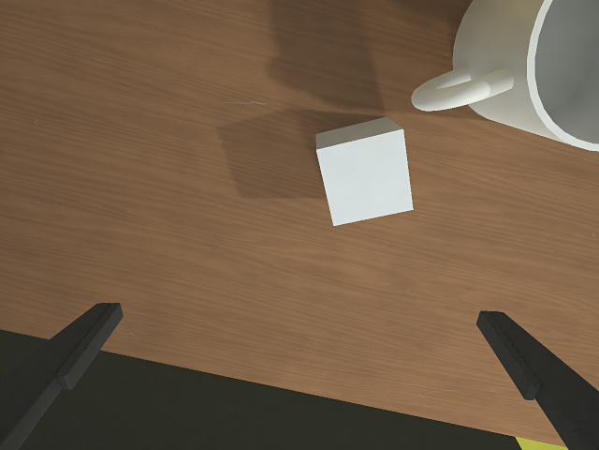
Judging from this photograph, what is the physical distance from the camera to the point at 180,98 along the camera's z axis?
22.6cm

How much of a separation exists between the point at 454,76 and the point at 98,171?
244 mm

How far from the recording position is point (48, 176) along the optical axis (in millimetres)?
254

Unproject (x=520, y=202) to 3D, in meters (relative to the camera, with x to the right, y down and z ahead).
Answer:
(0.159, -0.016, 0.246)

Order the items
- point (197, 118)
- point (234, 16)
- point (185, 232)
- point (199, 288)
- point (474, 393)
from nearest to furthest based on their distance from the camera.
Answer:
1. point (234, 16)
2. point (197, 118)
3. point (185, 232)
4. point (199, 288)
5. point (474, 393)

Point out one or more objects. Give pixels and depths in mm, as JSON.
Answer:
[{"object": "mug", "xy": [513, 52], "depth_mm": 145}, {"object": "block", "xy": [365, 171], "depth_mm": 193}]

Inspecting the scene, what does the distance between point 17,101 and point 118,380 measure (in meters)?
0.522

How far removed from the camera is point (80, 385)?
57.2cm

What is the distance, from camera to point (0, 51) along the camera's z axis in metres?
0.219

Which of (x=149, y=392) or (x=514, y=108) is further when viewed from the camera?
(x=149, y=392)

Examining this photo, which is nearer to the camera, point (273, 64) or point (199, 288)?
point (273, 64)

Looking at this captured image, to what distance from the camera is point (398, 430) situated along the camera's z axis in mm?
640

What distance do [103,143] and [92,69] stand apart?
0.048 m

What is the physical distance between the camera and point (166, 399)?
23.05 inches

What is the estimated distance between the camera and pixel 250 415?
0.596 meters

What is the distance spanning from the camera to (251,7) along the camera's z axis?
0.203m

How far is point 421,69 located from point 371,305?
0.597 feet

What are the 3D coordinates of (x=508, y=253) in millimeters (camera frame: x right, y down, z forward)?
(161, 22, 264)
